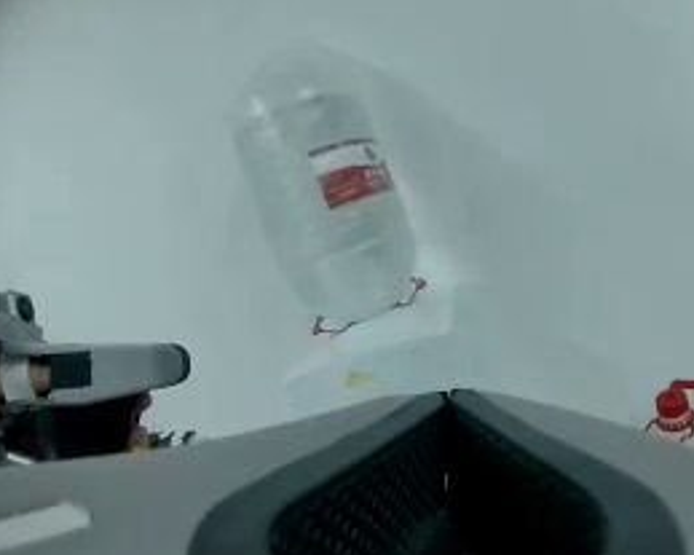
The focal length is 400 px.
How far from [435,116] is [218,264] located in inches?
26.59

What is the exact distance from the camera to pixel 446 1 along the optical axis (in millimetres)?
765

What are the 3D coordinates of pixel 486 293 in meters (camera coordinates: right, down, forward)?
(0.305, 0.042, 0.876)

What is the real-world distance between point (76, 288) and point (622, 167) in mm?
1666

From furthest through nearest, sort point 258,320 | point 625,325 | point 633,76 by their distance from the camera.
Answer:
point 258,320 → point 625,325 → point 633,76

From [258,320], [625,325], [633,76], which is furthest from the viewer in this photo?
[258,320]

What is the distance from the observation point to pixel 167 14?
1.046 metres

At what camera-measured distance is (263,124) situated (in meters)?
0.807

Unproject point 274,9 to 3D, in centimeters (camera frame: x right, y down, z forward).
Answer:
(-21.6, -66.7, 91.7)

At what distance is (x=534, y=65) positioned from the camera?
729 millimetres

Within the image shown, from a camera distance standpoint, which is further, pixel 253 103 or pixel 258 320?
pixel 258 320

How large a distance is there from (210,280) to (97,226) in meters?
0.478

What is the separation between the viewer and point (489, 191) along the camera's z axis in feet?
2.708

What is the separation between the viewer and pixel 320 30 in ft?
2.903

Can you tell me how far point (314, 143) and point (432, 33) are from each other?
0.380m

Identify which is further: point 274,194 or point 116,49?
point 116,49

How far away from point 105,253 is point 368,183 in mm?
965

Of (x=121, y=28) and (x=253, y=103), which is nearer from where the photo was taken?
(x=253, y=103)

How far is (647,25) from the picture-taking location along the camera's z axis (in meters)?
0.615

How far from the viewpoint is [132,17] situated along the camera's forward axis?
110.0cm

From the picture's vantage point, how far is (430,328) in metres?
0.689

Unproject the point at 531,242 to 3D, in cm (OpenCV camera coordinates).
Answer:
(39.5, -6.7, 81.6)

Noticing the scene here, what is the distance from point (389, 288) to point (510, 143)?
403mm
